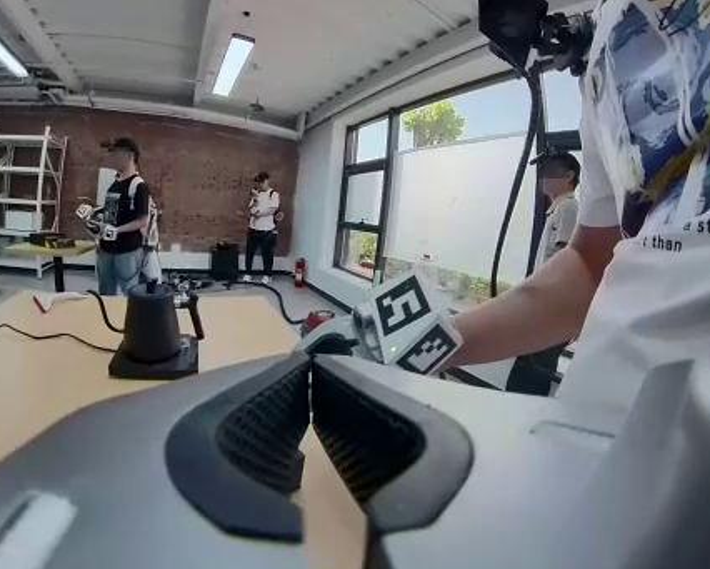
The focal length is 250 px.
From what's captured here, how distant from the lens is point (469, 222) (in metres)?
2.25

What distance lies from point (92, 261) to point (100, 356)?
3.95m

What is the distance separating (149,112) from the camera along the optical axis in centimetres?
227.8

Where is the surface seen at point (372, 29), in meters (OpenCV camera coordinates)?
(0.265, -2.219, 1.555)

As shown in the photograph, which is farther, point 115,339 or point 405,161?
point 405,161

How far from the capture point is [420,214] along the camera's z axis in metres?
2.65

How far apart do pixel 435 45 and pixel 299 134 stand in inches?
104.79

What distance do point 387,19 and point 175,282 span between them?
147.51 inches

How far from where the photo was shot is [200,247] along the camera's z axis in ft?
11.65

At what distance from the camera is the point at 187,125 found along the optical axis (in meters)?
2.79

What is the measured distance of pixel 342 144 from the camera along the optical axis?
3376mm

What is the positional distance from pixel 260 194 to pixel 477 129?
2965 mm

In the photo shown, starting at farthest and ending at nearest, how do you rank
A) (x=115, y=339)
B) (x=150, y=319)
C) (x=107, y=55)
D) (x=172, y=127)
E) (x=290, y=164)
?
(x=290, y=164), (x=172, y=127), (x=107, y=55), (x=115, y=339), (x=150, y=319)

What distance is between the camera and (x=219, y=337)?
689 mm

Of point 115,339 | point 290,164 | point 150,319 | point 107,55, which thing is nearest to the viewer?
point 150,319

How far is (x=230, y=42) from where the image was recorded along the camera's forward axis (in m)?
1.26

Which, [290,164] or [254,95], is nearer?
[254,95]

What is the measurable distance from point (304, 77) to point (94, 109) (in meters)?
3.20

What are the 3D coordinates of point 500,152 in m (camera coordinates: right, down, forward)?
(1.319, -1.078, 1.906)

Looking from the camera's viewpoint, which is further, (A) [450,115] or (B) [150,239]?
(A) [450,115]

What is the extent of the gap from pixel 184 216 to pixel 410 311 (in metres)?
4.17

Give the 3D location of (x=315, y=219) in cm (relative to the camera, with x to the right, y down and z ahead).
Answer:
(-58.9, -99.3, 372.7)

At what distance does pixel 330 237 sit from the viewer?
3716mm
